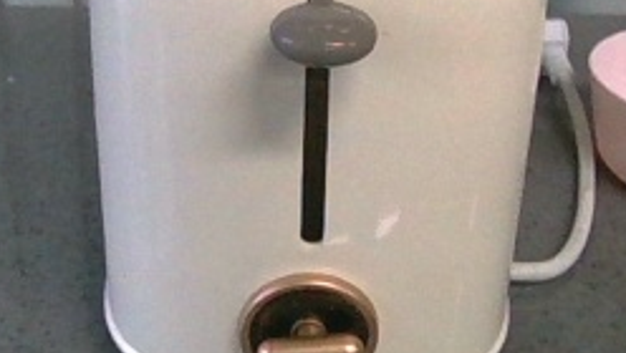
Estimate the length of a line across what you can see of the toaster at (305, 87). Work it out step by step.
True span ≈ 11.7 cm
Edge pixels: (94, 80), (533, 95)
Apparent span = √((533 - 94)² + (95 - 80)²) = 439 px
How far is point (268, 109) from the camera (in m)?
0.25
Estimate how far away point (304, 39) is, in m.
0.22
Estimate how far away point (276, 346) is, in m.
0.28
